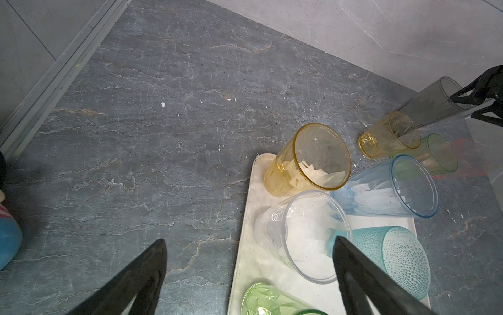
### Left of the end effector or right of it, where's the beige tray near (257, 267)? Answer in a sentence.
From the hand's current position, the beige tray near (257, 267) is to the right.

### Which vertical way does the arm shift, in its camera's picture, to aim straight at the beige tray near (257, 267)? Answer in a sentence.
To point straight at the beige tray near (257, 267), the robot's hand shifts in its camera picture down.

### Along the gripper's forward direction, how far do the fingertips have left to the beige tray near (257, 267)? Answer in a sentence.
Along where the gripper points, the separation between its tips and the beige tray near (257, 267) is 11.0 centimetres.

